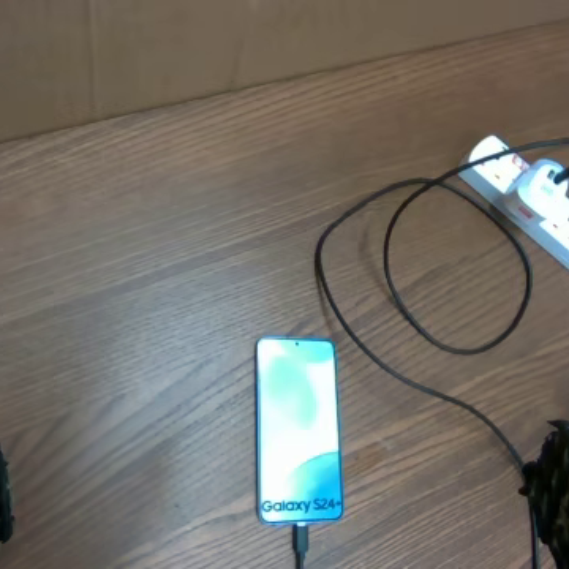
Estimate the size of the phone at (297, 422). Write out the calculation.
True size ~ 15.6 cm
Edge pixels: (295, 339), (301, 521)
Size in the image = sqrt((301 - 295)**2 + (521 - 339)**2) = 182 px
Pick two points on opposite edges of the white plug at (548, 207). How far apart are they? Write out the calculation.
True size ~ 6.2 cm
Edge pixels: (527, 233), (566, 187)
Size in the image = sqrt((566 - 527)**2 + (233 - 187)**2) = 60 px
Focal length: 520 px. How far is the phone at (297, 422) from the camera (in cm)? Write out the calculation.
Distance from the camera = focal length * true size / size in the image = 520 * 15.6 / 182 = 44.6 cm
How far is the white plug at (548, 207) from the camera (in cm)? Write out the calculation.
Distance from the camera = focal length * true size / size in the image = 520 * 6.2 / 60 = 53.7 cm
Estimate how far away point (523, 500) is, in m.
0.498
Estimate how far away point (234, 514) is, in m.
0.431
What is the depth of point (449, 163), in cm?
59.4
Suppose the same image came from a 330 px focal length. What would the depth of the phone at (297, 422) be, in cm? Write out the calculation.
Distance from the camera = focal length * true size / size in the image = 330 * 15.6 / 182 = 28.3 cm
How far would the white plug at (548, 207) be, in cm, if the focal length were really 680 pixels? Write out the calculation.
Distance from the camera = focal length * true size / size in the image = 680 * 6.2 / 60 = 70.3 cm
